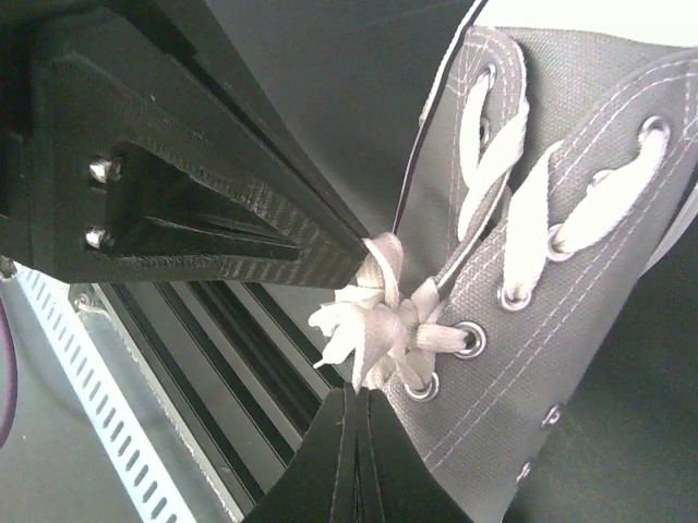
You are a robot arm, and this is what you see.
Taking rightward in the camera view as positive, is the sideways position of the grey shoe minus that of the gripper positive or negative?

positive

Suppose the grey shoe gets nudged to the left in the picture; would it end up more centred?

yes

